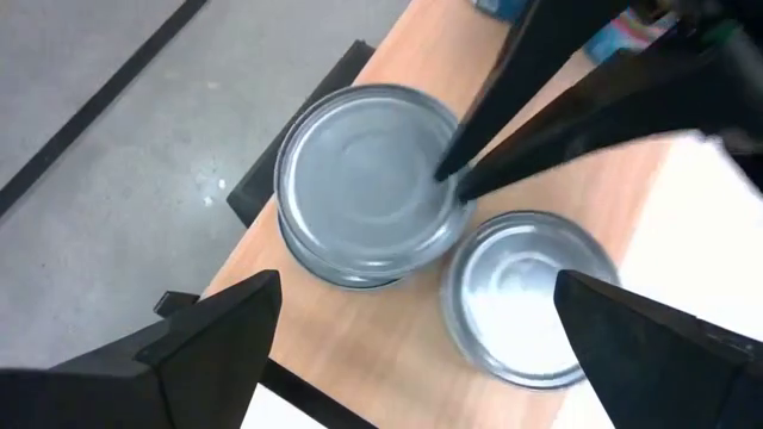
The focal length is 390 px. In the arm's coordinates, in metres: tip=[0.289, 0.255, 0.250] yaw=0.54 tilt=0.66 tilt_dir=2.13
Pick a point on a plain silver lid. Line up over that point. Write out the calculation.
Plain silver lid: pixel (372, 215)
Going straight down, the gripper lands at: (407, 313)
Gap right in the image ≈ -0.016 m
Gap up in the image ≈ 0.034 m
Image right, in the arm's axes = (cos(yaw), sin(yaw)) = (cos(0.54), sin(0.54)) = (0.858, 0.514)
Image up, in the arm's axes = (-sin(yaw), cos(yaw)) = (-0.514, 0.858)
Move = gap right * image right + gap up * image up = -0.016 * (0.858, 0.514) + 0.034 * (-0.514, 0.858) = (-0.031, 0.021) m
Goal = tip + move = (0.289, 0.255) + (-0.031, 0.021) = (0.258, 0.276) m
Distance to move = sqrt((-0.031)^2 + 0.021^2) = 0.037 m
Lined up before moving (within 0.02 m)? 0.037 >= 0.02, so no
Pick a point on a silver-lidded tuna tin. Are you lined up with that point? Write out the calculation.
Silver-lidded tuna tin: pixel (526, 244)
Going straight down, the gripper lands at: (407, 313)
Gap right in the image ≈ 0.054 m
Gap up in the image ≈ 0.027 m
Image right, in the arm's axes = (cos(yaw), sin(yaw)) = (cos(0.54), sin(0.54)) = (0.858, 0.514)
Image up, in the arm's axes = (-sin(yaw), cos(yaw)) = (-0.514, 0.858)
Move = gap right * image right + gap up * image up = 0.054 * (0.858, 0.514) + 0.027 * (-0.514, 0.858) = (0.032, 0.051) m
Goal = tip + move = (0.289, 0.255) + (0.032, 0.051) = (0.321, 0.306) m
Distance to move = sqrt(0.032^2 + 0.051^2) = 0.060 m
Lined up (within 0.02 m)? 0.060 >= 0.02, so no
